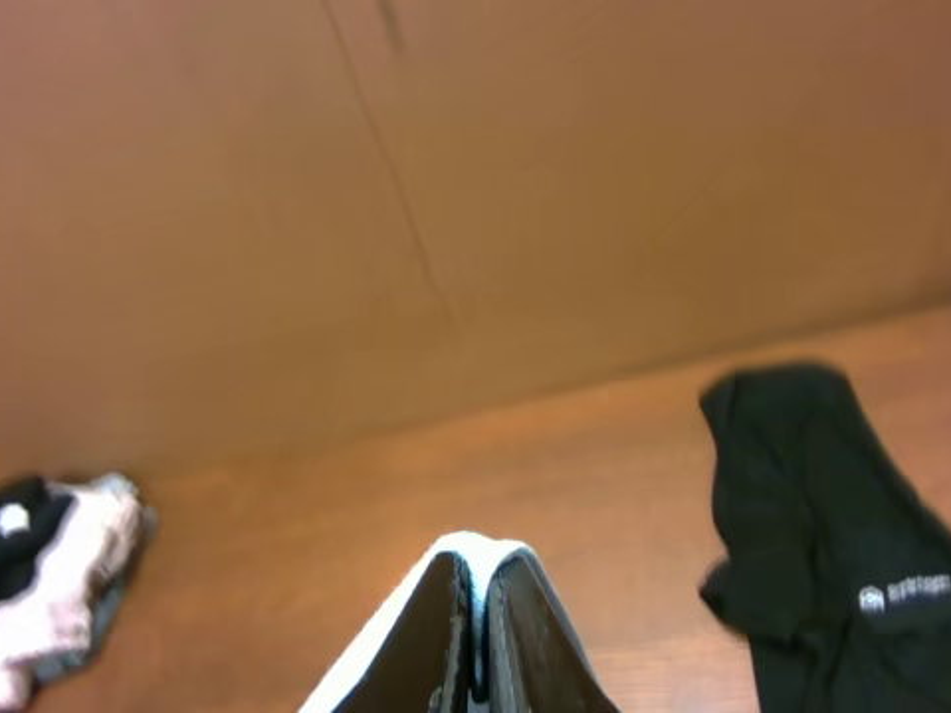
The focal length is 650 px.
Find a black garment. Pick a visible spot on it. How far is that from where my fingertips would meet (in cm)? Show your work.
Where the fingertips would meet: at (474, 589), depth: about 9.5 cm
Black garment: at (884, 624), depth: about 55.9 cm
Forward = object depth - fingertip depth = 55.9 - 9.5 = 46.4 cm
Right of the fingertips: about 35.9 cm
Down from the fingertips: about 20.4 cm
Straight-line distance = sqrt(forward^2 + right^2 + down^2) = sqrt(46.4^2 + 35.9^2 + 20.4^2) = 62.1 cm
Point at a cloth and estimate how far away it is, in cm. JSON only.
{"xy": [38, 624], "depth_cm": 76.1}
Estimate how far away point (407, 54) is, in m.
0.59
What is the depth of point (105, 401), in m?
0.89
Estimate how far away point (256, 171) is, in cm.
66.8
